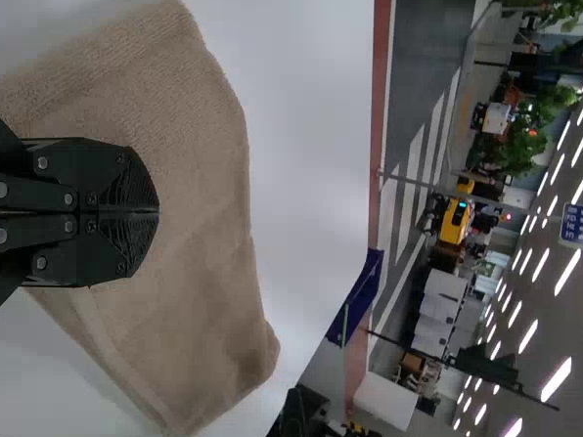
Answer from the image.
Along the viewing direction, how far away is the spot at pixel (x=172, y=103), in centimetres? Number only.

25.0

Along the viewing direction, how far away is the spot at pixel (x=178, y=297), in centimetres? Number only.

31.9

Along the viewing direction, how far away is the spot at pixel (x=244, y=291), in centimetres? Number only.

38.9

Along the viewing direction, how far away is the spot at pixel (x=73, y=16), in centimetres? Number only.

20.5

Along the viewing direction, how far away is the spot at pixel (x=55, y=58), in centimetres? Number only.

19.6

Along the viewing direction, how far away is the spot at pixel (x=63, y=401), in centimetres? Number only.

27.4

